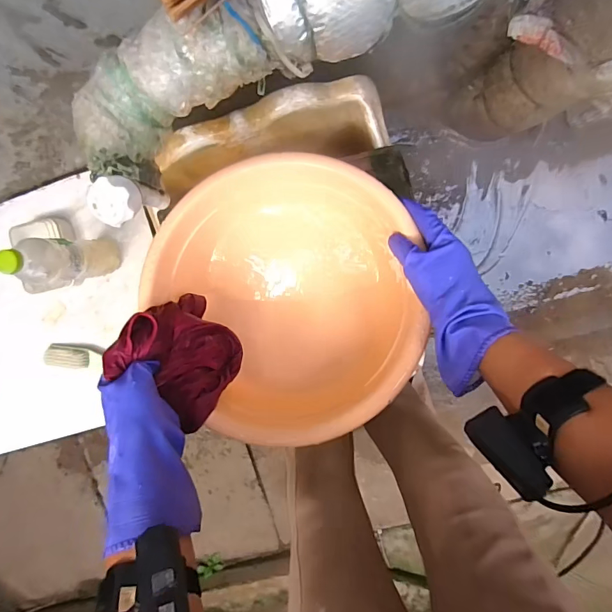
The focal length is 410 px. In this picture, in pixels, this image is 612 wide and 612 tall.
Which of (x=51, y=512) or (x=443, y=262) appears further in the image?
(x=51, y=512)

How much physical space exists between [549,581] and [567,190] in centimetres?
88.6

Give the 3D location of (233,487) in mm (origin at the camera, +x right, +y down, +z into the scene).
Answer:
(-213, 527, 1198)

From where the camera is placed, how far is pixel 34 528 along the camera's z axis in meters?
1.312

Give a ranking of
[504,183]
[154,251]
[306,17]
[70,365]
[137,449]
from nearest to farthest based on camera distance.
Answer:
[306,17] < [137,449] < [154,251] < [70,365] < [504,183]

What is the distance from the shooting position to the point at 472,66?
826 millimetres

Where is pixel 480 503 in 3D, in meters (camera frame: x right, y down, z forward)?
(0.230, 0.261, 0.559)

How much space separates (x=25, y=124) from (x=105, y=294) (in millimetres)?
324

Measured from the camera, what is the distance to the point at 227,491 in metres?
1.200

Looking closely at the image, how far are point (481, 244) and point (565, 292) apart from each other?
0.804 ft

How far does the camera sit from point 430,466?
631 mm

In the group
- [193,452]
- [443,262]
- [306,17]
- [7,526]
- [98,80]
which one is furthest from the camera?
[7,526]

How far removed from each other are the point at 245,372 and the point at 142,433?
0.277m

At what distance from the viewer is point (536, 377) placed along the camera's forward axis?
34.5 centimetres

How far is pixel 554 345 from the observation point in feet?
3.520

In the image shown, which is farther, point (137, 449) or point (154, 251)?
point (154, 251)

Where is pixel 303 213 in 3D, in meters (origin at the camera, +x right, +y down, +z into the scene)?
(-0.005, -0.134, 0.580)

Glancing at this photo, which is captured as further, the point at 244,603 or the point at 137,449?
the point at 244,603

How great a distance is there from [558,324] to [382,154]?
75.4cm

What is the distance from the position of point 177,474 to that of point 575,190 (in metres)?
1.093

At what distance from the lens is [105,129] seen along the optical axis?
0.350 meters

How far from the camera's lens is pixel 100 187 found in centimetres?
34.8

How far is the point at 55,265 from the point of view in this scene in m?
0.552
